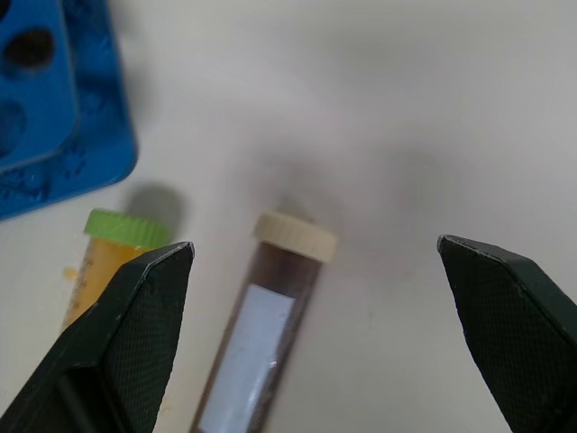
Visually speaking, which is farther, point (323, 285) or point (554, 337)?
point (323, 285)

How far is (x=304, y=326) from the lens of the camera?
153mm

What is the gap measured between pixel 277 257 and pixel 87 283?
0.087m

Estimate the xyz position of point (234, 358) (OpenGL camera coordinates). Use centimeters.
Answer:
(-1.9, -5.7, -14.2)

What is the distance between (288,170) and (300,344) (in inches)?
3.09

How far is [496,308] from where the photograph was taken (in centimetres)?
7.4

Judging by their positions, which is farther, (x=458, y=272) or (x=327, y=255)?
(x=327, y=255)

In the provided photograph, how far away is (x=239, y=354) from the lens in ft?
0.465

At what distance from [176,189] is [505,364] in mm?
152

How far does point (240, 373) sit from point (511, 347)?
10.1 centimetres

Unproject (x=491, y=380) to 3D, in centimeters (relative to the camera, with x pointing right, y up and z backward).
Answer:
(4.5, -3.6, -7.6)

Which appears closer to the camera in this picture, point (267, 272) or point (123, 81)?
point (267, 272)

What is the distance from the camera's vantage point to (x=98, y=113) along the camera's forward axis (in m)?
0.183

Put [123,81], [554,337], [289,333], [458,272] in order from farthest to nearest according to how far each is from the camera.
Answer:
[123,81], [289,333], [458,272], [554,337]

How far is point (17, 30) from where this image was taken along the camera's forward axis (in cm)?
15.6

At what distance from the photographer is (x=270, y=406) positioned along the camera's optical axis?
0.151m

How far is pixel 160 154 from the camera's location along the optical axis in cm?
18.4

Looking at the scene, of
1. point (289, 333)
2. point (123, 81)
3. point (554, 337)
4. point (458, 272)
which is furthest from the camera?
point (123, 81)

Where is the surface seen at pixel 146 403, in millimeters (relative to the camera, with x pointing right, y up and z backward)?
(-26, -36, -68)

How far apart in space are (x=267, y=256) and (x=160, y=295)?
7.1cm

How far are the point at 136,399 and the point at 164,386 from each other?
13 millimetres

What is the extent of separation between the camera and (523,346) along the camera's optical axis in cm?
6.6

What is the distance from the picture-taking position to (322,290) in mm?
154
